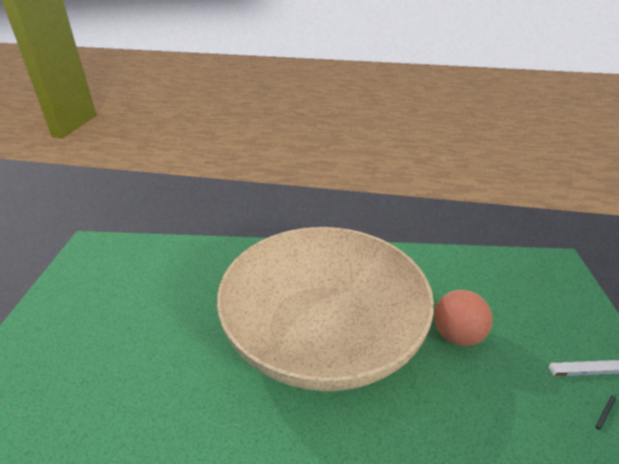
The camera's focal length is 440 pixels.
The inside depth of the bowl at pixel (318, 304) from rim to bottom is 5.2 cm.
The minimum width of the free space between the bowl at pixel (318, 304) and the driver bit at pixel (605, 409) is 16.2 cm.
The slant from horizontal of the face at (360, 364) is 26 degrees.
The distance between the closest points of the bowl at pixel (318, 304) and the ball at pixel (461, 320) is 1.1 cm.
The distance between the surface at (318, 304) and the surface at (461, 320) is 15.7 cm.
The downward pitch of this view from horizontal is 36 degrees.
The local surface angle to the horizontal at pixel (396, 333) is 32 degrees.
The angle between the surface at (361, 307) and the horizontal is 0 degrees.
